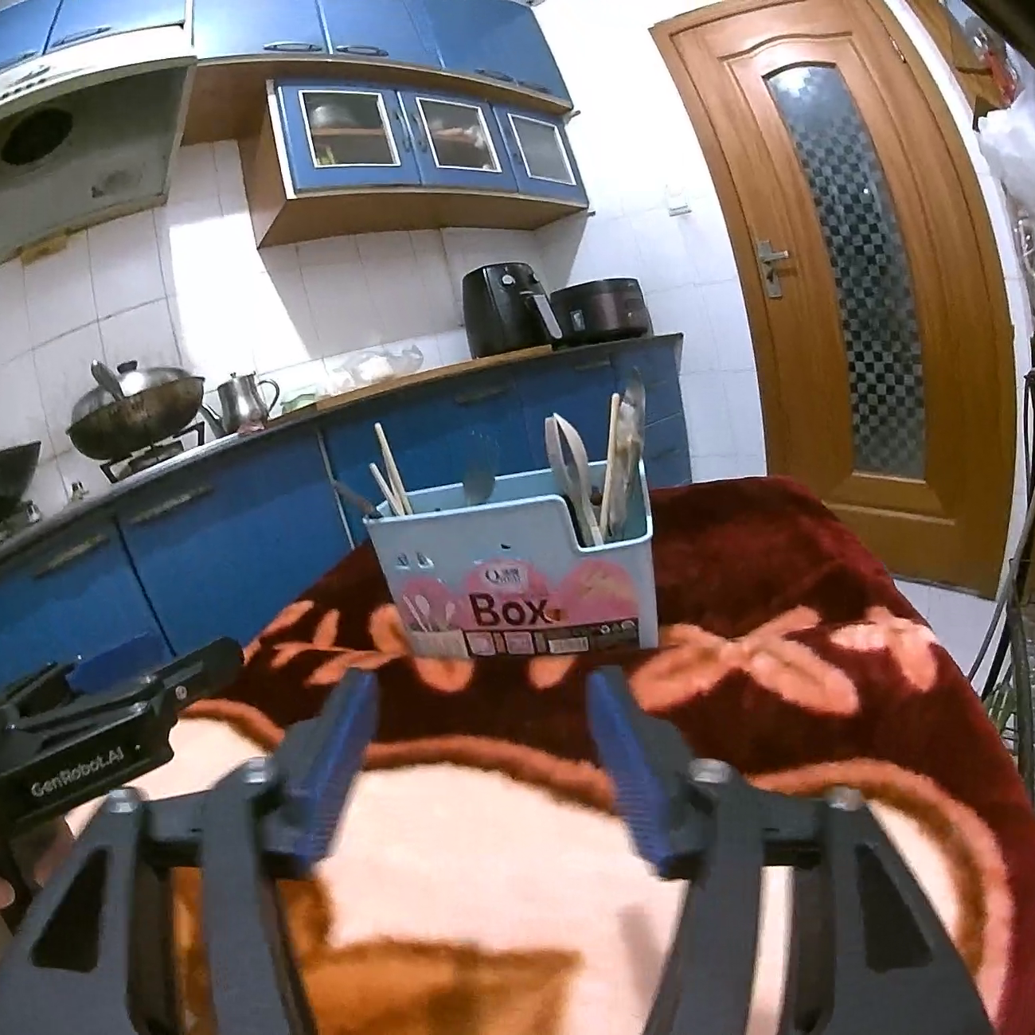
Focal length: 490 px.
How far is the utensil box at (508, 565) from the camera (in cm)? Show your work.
Physical span ≈ 18.1 cm
Edge pixels: (385, 577), (650, 553)
Span in the image = √((650 − 385)² + (577 − 553)²) = 266 px
Distance from the camera = focal length × physical span / span in the image = 490 × 18.1 / 266 = 33.3 cm
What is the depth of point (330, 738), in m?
0.088
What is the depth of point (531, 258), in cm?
163.1
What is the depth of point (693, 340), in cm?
138.7
